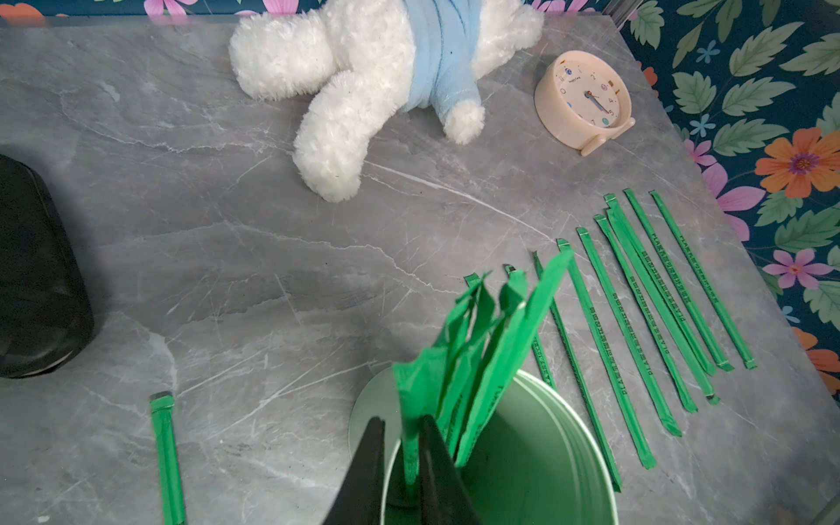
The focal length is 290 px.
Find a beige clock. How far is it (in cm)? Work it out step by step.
Location: (582, 99)
Edge pixels: (553, 62), (609, 139)
Span in the image = sqrt((609 - 553)**2 + (139 - 62)**2) = 95 px
Real span ~ 12.1 cm
Distance = focal length * real span / span in the image = 290 * 12.1 / 95 = 36.9 cm
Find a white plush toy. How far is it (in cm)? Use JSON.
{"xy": [386, 57], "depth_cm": 25.4}
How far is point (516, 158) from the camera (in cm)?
37.5
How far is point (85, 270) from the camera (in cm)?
23.3
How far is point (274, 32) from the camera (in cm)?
26.5
